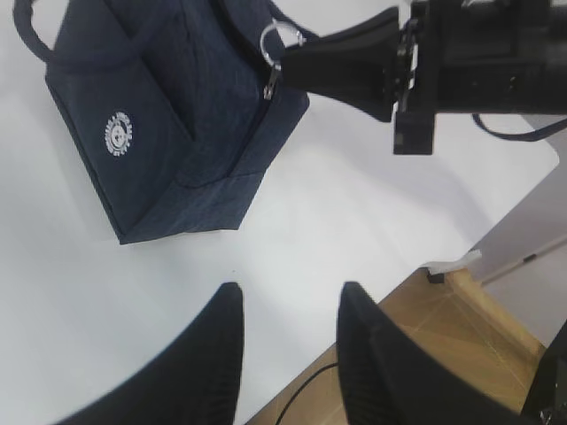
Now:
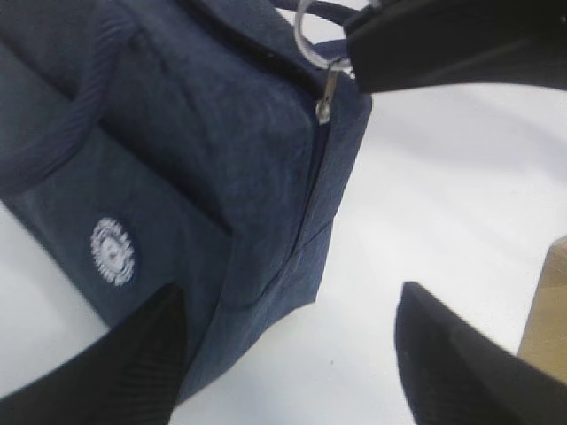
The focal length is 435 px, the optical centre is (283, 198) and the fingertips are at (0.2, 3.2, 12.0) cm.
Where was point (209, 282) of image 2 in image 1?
[172, 166]
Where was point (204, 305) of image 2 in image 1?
[164, 179]
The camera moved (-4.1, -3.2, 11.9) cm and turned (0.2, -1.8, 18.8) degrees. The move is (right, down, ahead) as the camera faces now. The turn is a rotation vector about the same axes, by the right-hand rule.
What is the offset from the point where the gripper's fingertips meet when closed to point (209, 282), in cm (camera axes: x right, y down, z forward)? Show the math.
Same point in image 1: (172, 166)
Lens distortion: small
Corrected for the turn = (172, 166) rotated by (-0.2, 1.8, -18.8) degrees = (182, 203)
Disparity in y = 203 − 282 = -79 px
Pixels from centre = 203 − 198 = 5 px
Depth = (focal length × move down − pixels from centre × move ahead) / disparity = (435 × (-3.2) − 5 × 11.9) / (-79) = (-1392 − 59.5) / (-79) = -1451.5 / (-79) = 18.4 cm
Right of the camera = (x − centre x) × depth / focal length = (209 − 283) × 18.4 / 435 = -3.1 cm
Down from the camera = (y − centre y) × depth / focal length = (282 − 198) × 18.4 / 435 = 3.6 cm
From the fingertips = (right, down, depth) − fingertips = (-3.1, 3.6, 18.4) − (0.2, 3.2, 12.0) = (-3.3, 0.4, 6.4) cm
Would the fingertips close on that exact spot? no
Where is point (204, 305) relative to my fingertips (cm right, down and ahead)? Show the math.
Same point in image 1: (164, 179)
Lens distortion: small
Corrected for the turn = (164, 179) rotated by (-0.2, 1.8, -18.8) degrees = (179, 217)
Disparity in y = 217 − 305 = -88 px
Pixels from centre = 217 − 198 = 19 px
Depth = (focal length × move down − pixels from centre × move ahead) / disparity = (435 × (-3.2) − 19 × 11.9) / (-88) = (-1392 − 226.1) / (-88) = -1618.1 / (-88) = 18.4 cm
Right of the camera = (x − centre x) × depth / focal length = (204 − 283) × 18.4 / 435 = -3.3 cm
Down from the camera = (y − centre y) × depth / focal length = (305 − 198) × 18.4 / 435 = 4.5 cm
From the fingertips = (right, down, depth) − fingertips = (-3.3, 4.5, 18.4) − (0.2, 3.2, 12.0) = (-3.5, 1.3, 6.4) cm
Would the fingertips close on that exact spot? no
